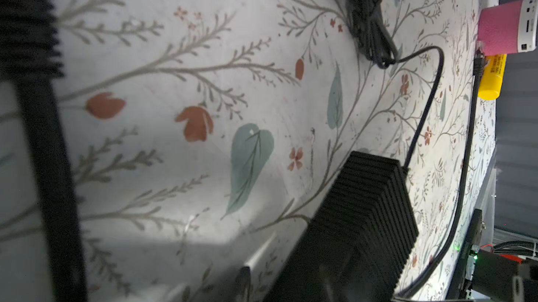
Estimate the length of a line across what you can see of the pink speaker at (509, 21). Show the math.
Actual size ≈ 6.0 cm
Edges: (507, 3), (513, 52)
Size in pixels = √((513 − 507)² + (52 − 3)²) = 49 px
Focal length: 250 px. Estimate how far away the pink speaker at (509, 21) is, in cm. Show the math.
Depth = focal length × actual size ÷ size in pixels = 250 × 6.0 ÷ 49 = 30.6 cm
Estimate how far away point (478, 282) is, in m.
0.390
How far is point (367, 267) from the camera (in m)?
0.116
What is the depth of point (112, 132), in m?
0.065
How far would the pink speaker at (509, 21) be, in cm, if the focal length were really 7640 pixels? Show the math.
Depth = focal length × actual size ÷ size in pixels = 7640 × 6.0 ÷ 49 = 935.5 cm
